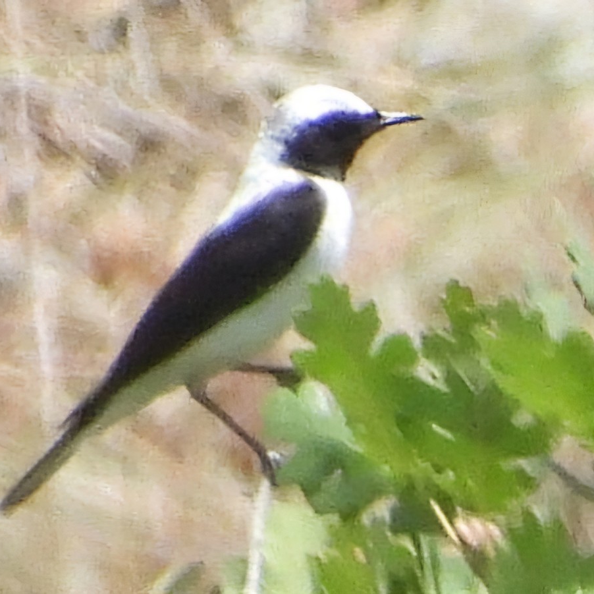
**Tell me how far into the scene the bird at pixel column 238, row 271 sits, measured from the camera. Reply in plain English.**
The bird at pixel column 238, row 271 is at a depth of 35.8 cm.

